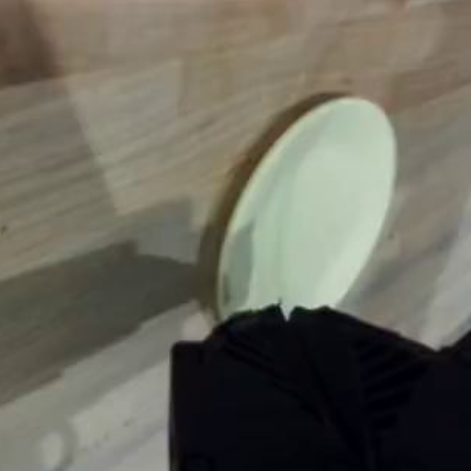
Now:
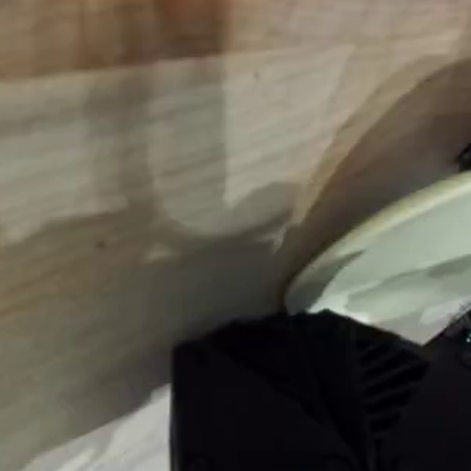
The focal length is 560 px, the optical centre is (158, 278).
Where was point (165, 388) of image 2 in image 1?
[122, 370]
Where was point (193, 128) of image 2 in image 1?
[53, 133]
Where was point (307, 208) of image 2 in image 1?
[203, 196]
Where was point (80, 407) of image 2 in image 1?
[37, 381]
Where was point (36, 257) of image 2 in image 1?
out of view
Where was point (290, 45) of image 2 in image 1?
[116, 64]
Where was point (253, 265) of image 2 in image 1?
[167, 249]
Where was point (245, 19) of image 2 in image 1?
[65, 50]
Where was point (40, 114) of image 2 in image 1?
out of view
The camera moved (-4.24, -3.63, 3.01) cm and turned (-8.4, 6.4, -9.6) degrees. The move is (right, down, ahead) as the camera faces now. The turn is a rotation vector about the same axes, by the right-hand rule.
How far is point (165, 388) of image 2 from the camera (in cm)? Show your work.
In image 1: (122, 370)
Lens distortion: small
Corrected for the turn = (122, 370) rotated by (8.4, -6.4, 9.6) degrees = (51, 276)
Parallax in x = 51 − 165 = -114 px
Pixels from centre = 51 − 158 = -107 px
Depth = (focal length × move right − pixels from centre × move ahead) / parallax = (560 × (-4.24) − (-107) × 3.01) / (-114) = (-2374.4 − (-322.07)) / (-114) = -2052.33 / (-114) = 18.0 cm
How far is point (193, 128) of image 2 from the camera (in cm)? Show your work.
In image 1: (53, 133)
Lens distortion: small
Corrected for the turn = (53, 133) rotated by (8.4, -6.4, 9.6) degrees = (15, 14)
Parallax in x = 15 − 193 = -178 px
Pixels from centre = 15 − 158 = -143 px
Depth = (focal length × move right − pixels from centre × move ahead) / parallax = (560 × (-4.24) − (-143) × 3.01) / (-178) = (-2374.4 − (-430.43)) / (-178) = -1943.97 / (-178) = 10.9 cm
